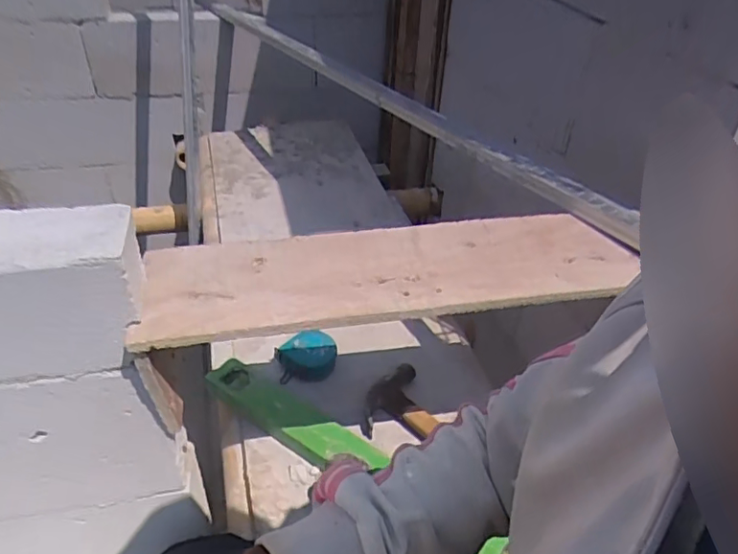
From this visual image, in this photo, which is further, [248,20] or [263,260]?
[248,20]

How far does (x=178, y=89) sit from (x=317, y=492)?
4.160 feet

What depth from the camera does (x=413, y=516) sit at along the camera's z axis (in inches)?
15.83

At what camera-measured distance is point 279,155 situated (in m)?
1.450

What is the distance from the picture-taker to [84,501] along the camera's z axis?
627mm

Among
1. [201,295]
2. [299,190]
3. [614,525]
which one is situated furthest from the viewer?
[299,190]

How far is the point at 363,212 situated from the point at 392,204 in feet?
0.251

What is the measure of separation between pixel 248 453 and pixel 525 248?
452 millimetres

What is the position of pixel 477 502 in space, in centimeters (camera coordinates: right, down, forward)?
(8.0, 16.6, 41.6)

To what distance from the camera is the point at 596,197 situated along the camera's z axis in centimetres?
67.3

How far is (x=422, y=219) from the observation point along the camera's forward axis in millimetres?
1461

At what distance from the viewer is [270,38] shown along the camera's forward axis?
1287 millimetres

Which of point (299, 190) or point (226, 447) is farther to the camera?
point (299, 190)

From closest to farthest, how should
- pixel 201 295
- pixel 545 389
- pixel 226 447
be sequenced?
pixel 545 389, pixel 201 295, pixel 226 447

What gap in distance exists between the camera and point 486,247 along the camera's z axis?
612 millimetres

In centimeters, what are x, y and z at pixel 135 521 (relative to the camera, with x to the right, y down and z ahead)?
(-27.7, 29.1, 67.3)

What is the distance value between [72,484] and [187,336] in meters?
0.262

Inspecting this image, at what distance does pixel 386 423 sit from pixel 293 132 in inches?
37.63

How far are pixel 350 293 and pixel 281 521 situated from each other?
339 millimetres

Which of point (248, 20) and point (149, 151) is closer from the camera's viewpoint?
point (248, 20)

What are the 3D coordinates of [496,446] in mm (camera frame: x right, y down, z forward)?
(95, 126, 422)

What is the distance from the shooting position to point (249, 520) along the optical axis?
2.302 feet

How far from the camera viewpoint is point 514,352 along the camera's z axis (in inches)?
47.43
